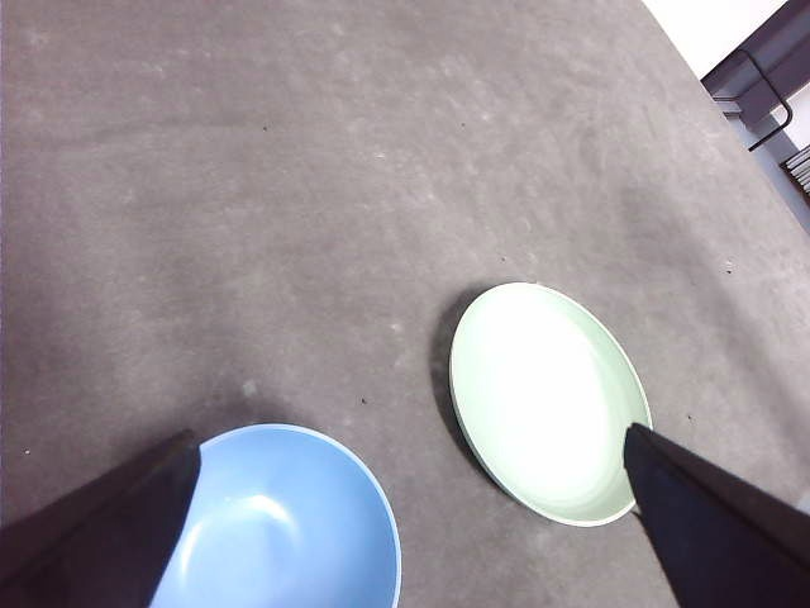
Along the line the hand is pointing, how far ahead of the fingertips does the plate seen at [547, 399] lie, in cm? 32.1 centimetres.
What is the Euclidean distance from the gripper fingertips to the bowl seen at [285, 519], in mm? 252 millimetres.
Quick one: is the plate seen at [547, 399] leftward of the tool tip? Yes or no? No.
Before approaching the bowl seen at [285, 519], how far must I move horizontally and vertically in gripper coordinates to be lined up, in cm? Left by 7.8 centimetres, down by 16.9 centimetres.
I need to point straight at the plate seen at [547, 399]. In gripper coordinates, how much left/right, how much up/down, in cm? Right by 11.1 centimetres, down by 17.4 centimetres.
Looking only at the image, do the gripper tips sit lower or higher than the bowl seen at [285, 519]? Higher.
